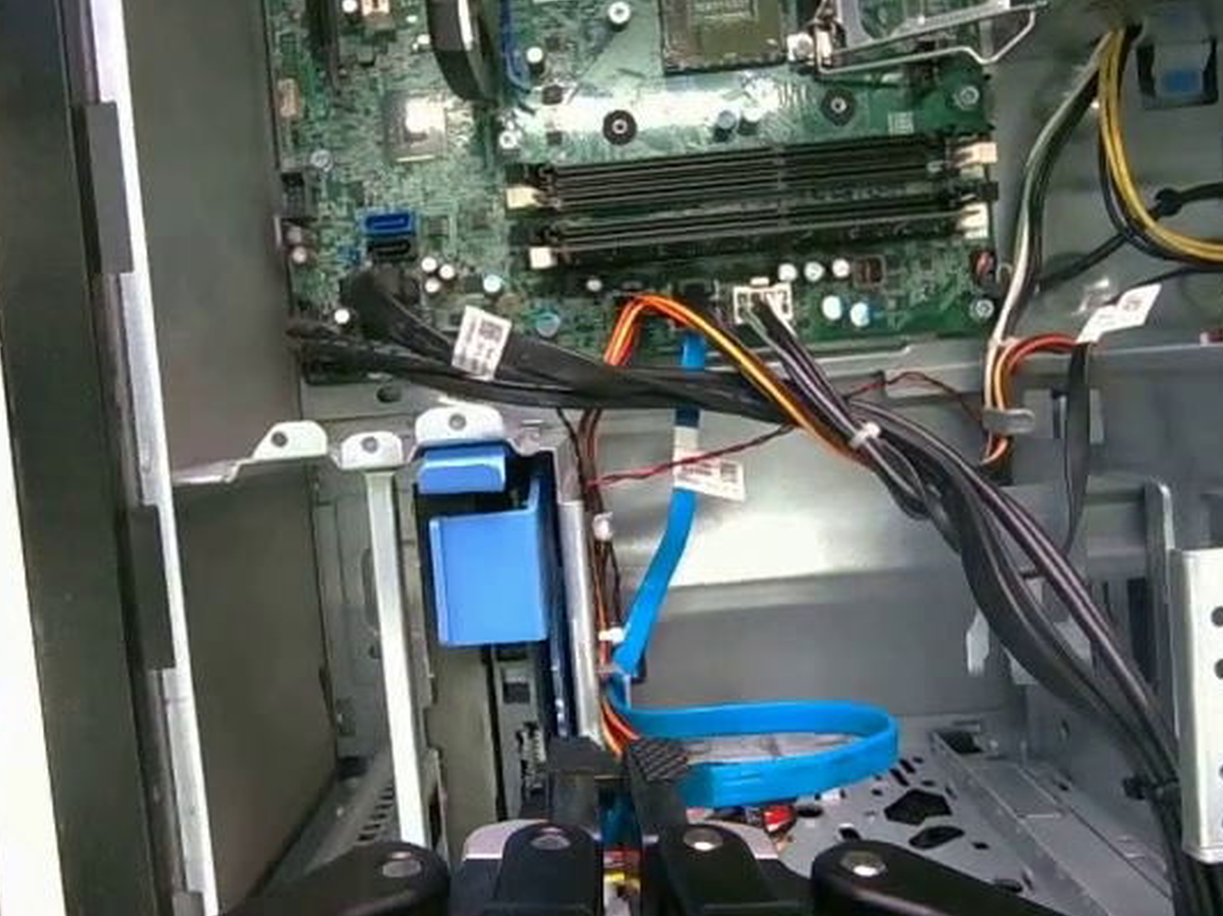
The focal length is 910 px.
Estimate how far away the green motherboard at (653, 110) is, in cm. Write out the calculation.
True size: about 24.5 cm
Endpoints: (274, 110), (985, 110)
Size in the image = 985 - 274 = 711 px
Depth = focal length * true size / size in the image = 910 * 24.5 / 711 = 31.4 cm
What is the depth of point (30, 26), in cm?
16.4
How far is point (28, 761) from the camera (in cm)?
35.6
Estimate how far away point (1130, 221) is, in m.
0.28
